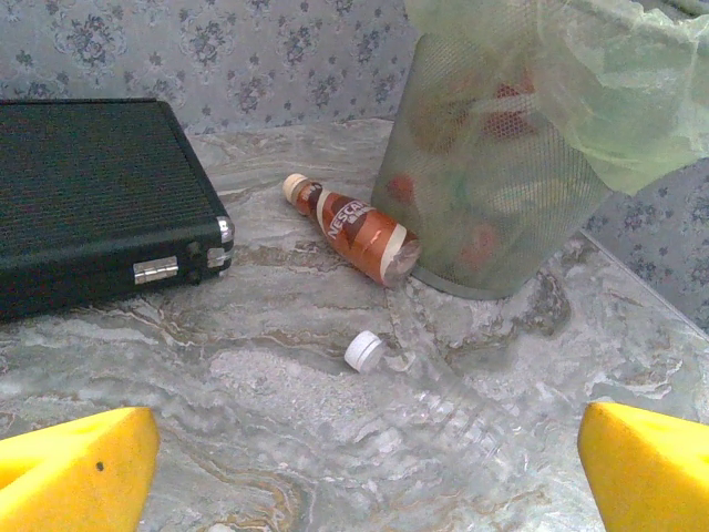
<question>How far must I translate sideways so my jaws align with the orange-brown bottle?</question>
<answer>right: 0.3 cm</answer>
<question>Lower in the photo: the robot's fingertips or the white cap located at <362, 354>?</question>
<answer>the robot's fingertips</answer>
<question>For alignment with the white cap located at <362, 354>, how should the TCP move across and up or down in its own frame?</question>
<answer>left: 0.2 cm / down: 14.2 cm</answer>
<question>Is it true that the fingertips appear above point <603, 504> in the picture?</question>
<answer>yes</answer>
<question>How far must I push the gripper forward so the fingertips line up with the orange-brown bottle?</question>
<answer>31.1 cm</answer>
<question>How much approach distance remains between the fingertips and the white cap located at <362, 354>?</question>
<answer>21.6 cm</answer>
